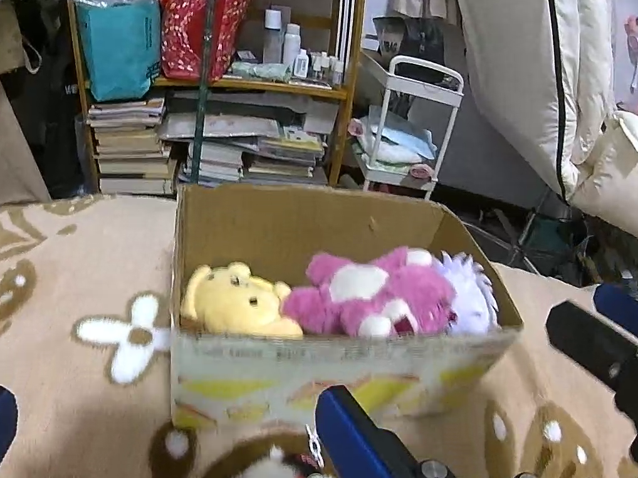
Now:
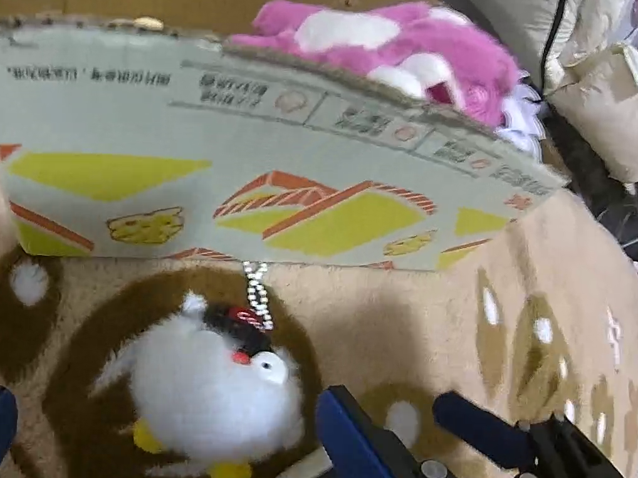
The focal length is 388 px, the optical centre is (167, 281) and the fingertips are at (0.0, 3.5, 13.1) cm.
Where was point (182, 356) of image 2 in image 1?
out of view
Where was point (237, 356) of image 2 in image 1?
out of view
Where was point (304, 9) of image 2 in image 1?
[336, 261]
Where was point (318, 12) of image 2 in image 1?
[343, 266]
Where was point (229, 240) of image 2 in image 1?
[295, 414]
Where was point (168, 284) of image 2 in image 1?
[260, 442]
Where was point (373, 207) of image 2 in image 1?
[378, 388]
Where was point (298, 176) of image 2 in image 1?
[328, 380]
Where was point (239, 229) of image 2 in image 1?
[301, 408]
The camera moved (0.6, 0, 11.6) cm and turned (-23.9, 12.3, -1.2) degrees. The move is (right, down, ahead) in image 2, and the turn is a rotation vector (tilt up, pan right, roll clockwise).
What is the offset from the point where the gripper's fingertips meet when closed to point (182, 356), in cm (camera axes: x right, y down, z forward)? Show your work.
In image 1: out of view, so can't triangulate
Depth ≈ 12.5 cm
Right of the camera = (x − centre x) × depth ÷ focal length = (182 − 167) × 12.5 ÷ 388 = 0.5 cm
Down from the camera = (y − centre y) × depth ÷ focal length = (356 − 281) × 12.5 ÷ 388 = 2.4 cm
Offset = (right, down, depth) − fingertips = (0.5, 2.4, 12.5) − (0.0, 3.5, 13.1) = (0.5, -1.1, -0.6) cm
Between the fingers? maybe
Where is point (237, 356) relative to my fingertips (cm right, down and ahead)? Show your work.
In image 1: out of view, so can't triangulate
Depth ≈ 12.6 cm
Right of the camera = (x − centre x) × depth ÷ focal length = (237 − 167) × 12.6 ÷ 388 = 2.3 cm
Down from the camera = (y − centre y) × depth ÷ focal length = (356 − 281) × 12.6 ÷ 388 = 2.4 cm
Offset = (right, down, depth) − fingertips = (2.3, 2.4, 12.6) − (0.0, 3.5, 13.1) = (2.3, -1.1, -0.5) cm
Between the fingers? maybe
